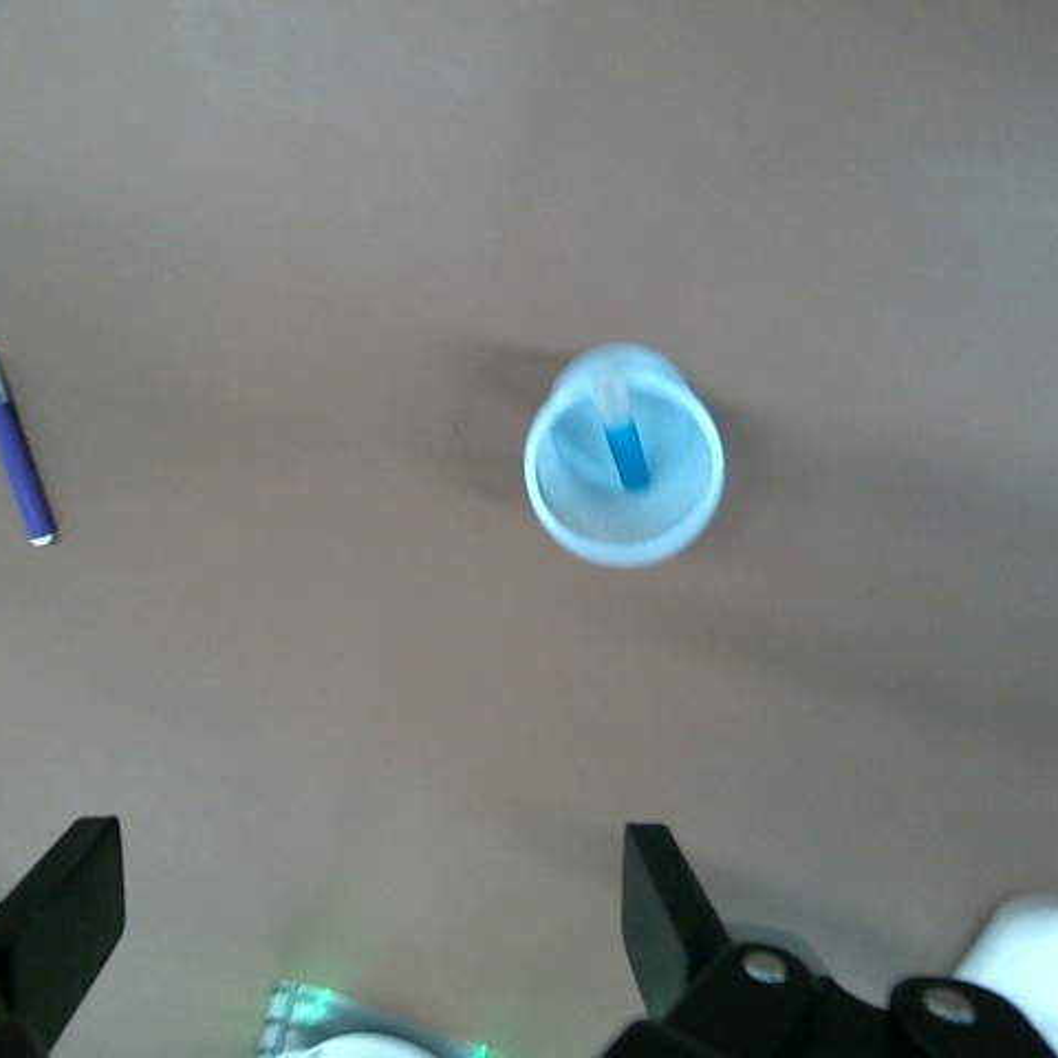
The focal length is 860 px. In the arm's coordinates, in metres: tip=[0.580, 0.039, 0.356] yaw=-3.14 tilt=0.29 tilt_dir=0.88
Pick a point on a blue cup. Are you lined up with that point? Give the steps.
Blue cup: at (622, 452)
Spot straight below the gripper: (528, 432)
Offset right in the image ≈ 0.052 m
Offset up in the image ≈ 0.004 m
Image right, in the arm's axes = (cos(yaw), sin(yaw)) = (cos(-3.14), sin(-3.14)) = (-1.000, -0.002)
Image up, in the arm's axes = (-sin(yaw), cos(yaw)) = (0.002, -1.000)
Move = offset right · image right + offset up · image up = 0.052 · (-1.000, -0.002) + 0.004 · (0.002, -1.000) = (-0.052, -0.004) m
New position = tip + move = (0.580, 0.039) + (-0.052, -0.004) = (0.528, 0.035) m
Distance to move = √((-0.052)² + (-0.004)²) = 0.052 m
Lined up (within 0.02 m)? 0.052 ≥ 0.02, so no
